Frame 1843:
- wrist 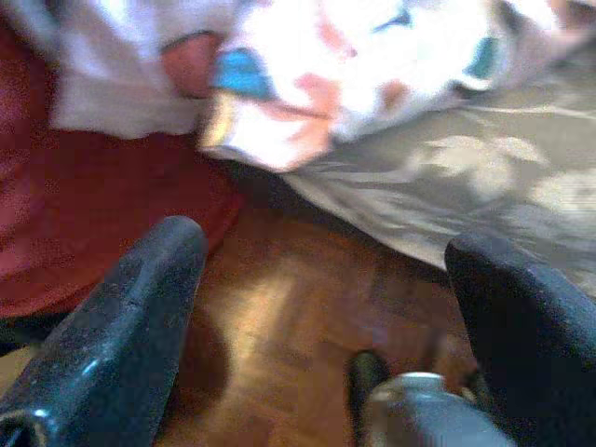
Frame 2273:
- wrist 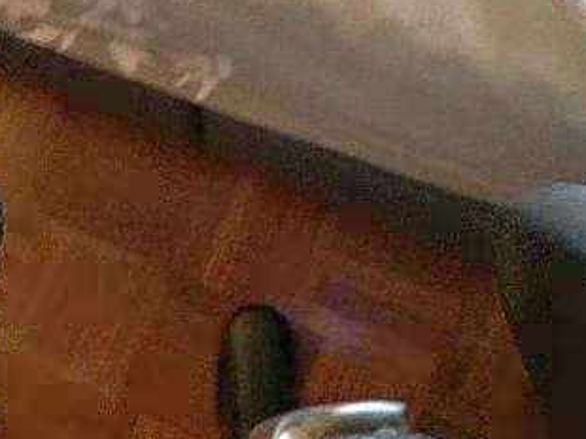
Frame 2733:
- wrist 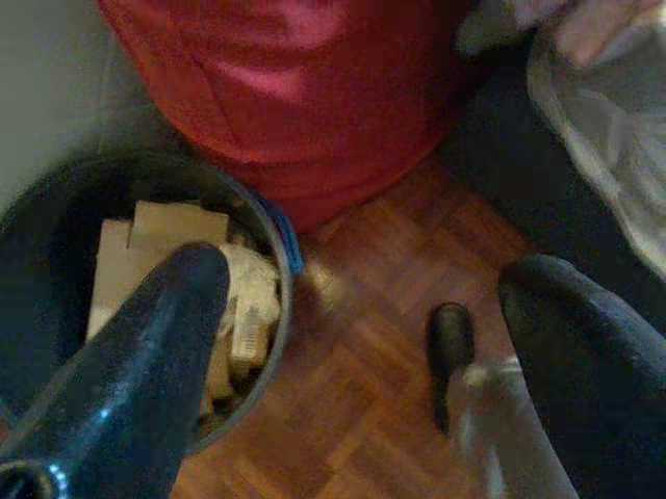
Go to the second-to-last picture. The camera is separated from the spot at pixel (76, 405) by 67.5 centimeters.
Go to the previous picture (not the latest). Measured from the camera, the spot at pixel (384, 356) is 69.6 centimeters away.
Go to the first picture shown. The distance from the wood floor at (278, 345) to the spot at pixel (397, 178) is 43.8 centimeters.
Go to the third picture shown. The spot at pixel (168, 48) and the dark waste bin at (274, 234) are 18.4 centimeters apart.
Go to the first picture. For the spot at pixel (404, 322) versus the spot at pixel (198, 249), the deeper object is the spot at pixel (404, 322).
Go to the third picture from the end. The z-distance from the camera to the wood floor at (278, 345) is 66.7 centimeters.
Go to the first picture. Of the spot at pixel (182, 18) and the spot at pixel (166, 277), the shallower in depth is the spot at pixel (166, 277).
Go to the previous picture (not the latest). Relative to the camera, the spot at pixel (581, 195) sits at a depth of 9.9 centimeters.
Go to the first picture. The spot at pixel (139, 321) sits 6.2 centimeters from the camera.
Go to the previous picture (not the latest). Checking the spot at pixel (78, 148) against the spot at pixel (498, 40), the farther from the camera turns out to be the spot at pixel (78, 148).
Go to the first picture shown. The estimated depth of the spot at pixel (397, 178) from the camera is 33.4 centimeters.
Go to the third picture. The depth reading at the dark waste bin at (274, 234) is 41.8 centimeters.
